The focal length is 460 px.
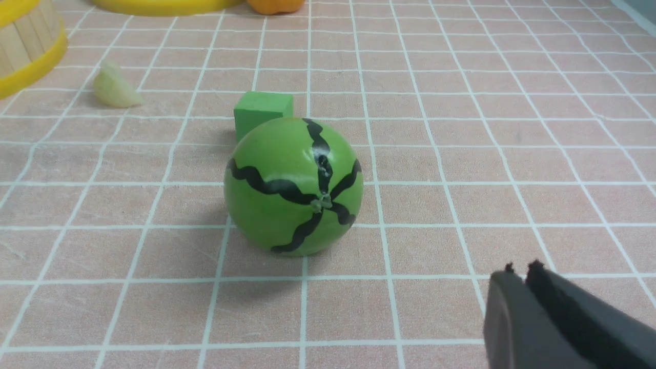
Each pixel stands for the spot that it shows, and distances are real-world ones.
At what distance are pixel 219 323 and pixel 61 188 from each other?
16.1 centimetres

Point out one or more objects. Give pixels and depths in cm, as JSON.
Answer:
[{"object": "green foam cube", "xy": [262, 110], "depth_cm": 31.8}, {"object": "green striped toy watermelon", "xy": [293, 186], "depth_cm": 22.6}]

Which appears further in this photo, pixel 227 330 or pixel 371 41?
pixel 371 41

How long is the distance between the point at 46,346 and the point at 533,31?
1.698 ft

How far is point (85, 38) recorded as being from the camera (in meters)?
0.479

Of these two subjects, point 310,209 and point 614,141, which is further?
point 614,141

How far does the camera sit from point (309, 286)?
262mm

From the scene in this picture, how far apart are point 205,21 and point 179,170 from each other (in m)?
0.253

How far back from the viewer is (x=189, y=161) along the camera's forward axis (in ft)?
1.114

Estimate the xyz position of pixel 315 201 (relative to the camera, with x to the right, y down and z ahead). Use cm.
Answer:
(-0.6, 0.5, 22.9)

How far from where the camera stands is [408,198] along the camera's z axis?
315mm

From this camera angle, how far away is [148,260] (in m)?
0.274

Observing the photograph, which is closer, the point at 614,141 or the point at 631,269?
the point at 631,269

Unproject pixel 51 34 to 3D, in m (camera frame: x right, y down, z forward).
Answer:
(-0.247, -0.140, 0.416)

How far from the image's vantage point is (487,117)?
1.262ft

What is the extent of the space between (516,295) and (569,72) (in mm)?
406

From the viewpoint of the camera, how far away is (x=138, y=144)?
35.3 centimetres

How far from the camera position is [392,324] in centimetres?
24.5
